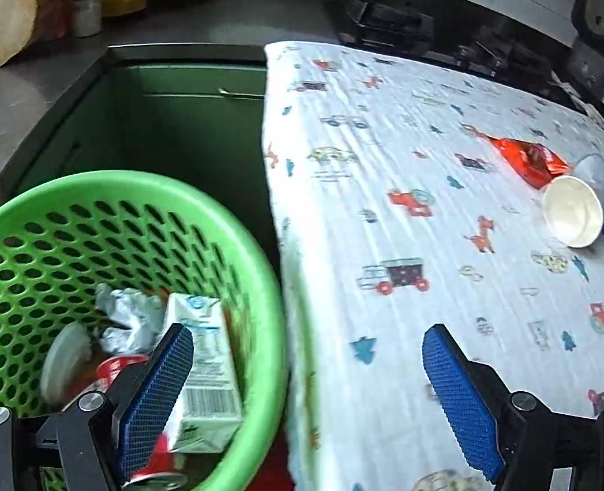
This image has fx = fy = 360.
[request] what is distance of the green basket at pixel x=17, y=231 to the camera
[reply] About 22.5 centimeters.
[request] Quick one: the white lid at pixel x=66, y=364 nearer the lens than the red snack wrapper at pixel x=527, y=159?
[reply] Yes.
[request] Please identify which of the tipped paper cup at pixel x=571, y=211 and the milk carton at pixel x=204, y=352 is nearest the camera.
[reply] The milk carton.
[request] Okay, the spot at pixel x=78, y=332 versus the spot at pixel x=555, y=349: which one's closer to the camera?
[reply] The spot at pixel x=555, y=349.
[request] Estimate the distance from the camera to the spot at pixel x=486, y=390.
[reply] About 7.6 centimeters.
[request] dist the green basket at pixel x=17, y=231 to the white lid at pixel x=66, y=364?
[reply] About 12.8 centimeters.
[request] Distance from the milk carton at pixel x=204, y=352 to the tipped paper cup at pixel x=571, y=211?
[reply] About 36.4 centimeters.
